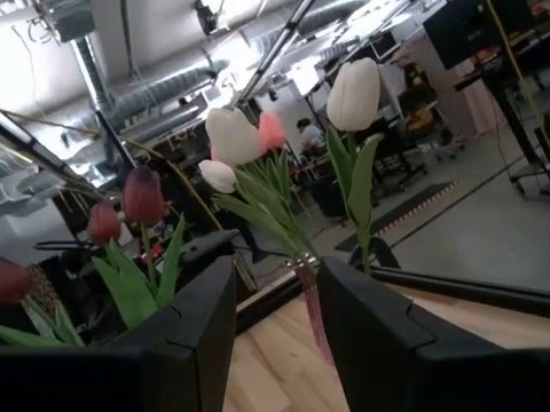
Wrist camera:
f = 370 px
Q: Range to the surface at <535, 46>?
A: 2.37m
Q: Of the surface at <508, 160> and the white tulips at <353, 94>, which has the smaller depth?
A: The white tulips at <353, 94>
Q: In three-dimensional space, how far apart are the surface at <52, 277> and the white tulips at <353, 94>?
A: 5.38m
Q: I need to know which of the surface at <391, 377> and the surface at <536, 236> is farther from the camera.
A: The surface at <536, 236>
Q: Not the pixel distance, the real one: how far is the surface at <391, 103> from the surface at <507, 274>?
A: 3.45m
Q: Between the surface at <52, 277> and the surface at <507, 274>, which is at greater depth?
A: The surface at <52, 277>
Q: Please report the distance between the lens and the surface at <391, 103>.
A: 4.98m
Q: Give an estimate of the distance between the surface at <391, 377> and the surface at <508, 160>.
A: 4.13m
